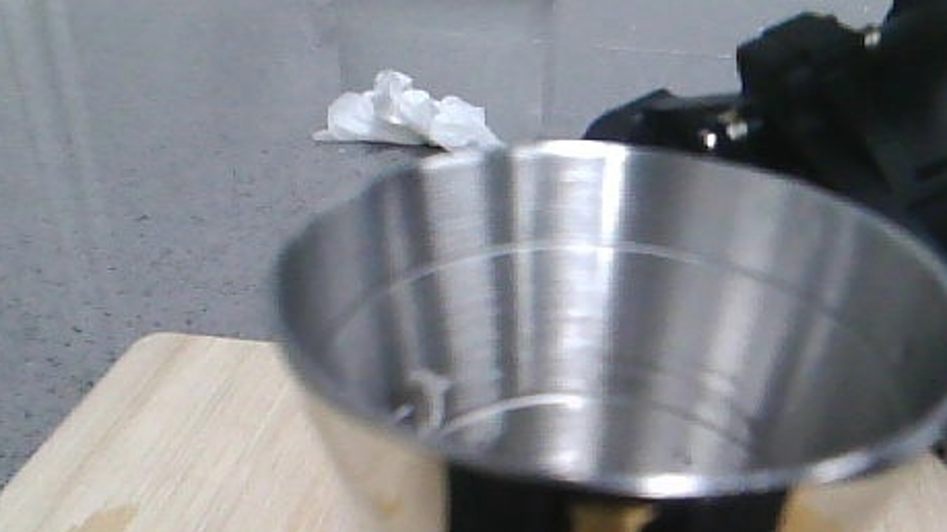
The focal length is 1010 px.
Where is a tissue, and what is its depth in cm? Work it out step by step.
Position in the image: (388, 114)
Edge pixels: (331, 104), (483, 114)
Apparent span = √((483 - 331)² + (114 - 104)²) = 152 px
Actual span ≈ 7.8 cm
Depth = focal length × actual span / apparent span = 1010 × 7.8 / 152 = 51.8 cm
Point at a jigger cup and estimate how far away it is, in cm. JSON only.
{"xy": [613, 376], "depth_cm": 9.3}
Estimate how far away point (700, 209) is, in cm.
8.7
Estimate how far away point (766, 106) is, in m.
0.201
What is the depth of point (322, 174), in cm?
48.0
